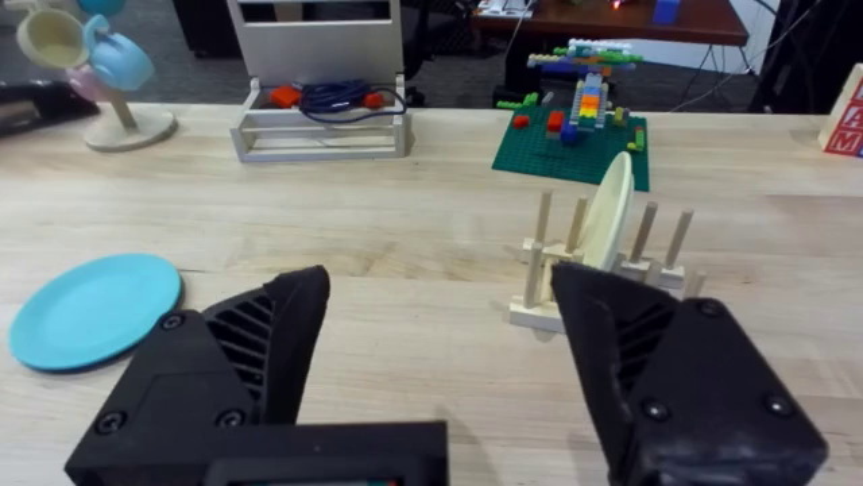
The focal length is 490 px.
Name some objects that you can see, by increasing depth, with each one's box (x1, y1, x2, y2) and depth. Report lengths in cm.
1. blue plate: [9, 254, 181, 371]; 37.7 cm
2. brown desk: [0, 105, 863, 486]; 42.9 cm
3. cream mug: [16, 4, 89, 69]; 49.7 cm
4. blue mug: [84, 15, 155, 92]; 51.6 cm
5. dark blue cable: [298, 80, 407, 124]; 54.9 cm
6. green lego baseplate: [492, 107, 650, 192]; 55.4 cm
7. colorful lego model: [627, 126, 646, 153]; 55.4 cm
8. white wooden crate: [228, 0, 407, 162]; 56.6 cm
9. colorful lego model: [527, 39, 643, 132]; 57.1 cm

